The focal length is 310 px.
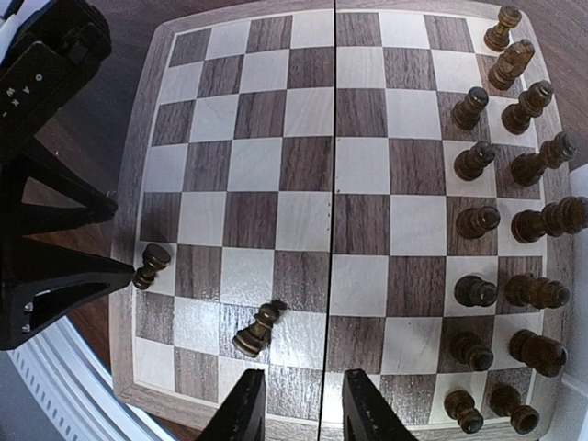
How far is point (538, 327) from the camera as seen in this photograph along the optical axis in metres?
0.128

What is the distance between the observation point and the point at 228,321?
159 millimetres

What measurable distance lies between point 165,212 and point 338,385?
138 millimetres

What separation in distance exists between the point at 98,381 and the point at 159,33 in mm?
288

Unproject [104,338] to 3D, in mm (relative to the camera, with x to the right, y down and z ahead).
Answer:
(-153, 95, 201)

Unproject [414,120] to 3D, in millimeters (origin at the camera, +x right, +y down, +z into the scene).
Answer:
(63, -52, 155)

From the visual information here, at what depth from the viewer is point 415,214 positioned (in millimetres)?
149

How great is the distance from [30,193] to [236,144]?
0.833 ft

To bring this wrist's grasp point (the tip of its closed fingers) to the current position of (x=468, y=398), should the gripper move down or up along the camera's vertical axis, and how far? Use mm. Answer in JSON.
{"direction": "down", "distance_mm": 37}

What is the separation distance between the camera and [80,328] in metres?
0.207

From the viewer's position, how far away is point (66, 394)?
200 millimetres

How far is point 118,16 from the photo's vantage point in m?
0.253

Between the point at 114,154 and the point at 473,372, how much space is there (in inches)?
11.38

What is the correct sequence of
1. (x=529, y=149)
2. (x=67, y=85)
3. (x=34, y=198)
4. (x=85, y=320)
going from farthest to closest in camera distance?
(x=34, y=198), (x=85, y=320), (x=529, y=149), (x=67, y=85)

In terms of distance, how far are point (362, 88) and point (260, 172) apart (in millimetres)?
74

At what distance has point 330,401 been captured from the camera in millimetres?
143

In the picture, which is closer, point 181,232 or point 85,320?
point 181,232

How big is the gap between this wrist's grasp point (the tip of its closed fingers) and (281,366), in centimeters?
6.3

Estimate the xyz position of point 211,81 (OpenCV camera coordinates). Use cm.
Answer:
(-5.6, -8.8, 18.3)

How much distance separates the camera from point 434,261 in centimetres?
14.4

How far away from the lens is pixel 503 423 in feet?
0.402

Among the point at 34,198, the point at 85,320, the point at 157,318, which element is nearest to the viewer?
the point at 157,318

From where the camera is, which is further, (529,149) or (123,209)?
(123,209)

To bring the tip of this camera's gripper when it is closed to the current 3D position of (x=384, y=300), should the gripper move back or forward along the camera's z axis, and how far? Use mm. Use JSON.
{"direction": "forward", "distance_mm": 54}

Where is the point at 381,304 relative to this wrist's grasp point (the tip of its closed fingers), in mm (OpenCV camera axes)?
(39, -12, 54)

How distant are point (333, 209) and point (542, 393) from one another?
0.165 metres

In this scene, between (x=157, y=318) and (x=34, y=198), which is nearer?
(x=157, y=318)
